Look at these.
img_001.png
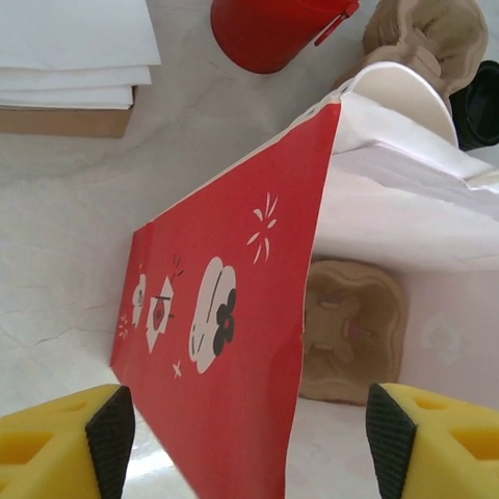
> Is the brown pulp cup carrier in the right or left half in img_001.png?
right
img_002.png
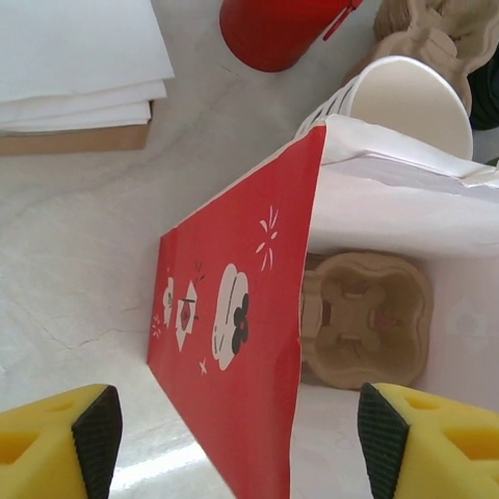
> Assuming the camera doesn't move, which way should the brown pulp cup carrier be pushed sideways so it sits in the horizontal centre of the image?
left
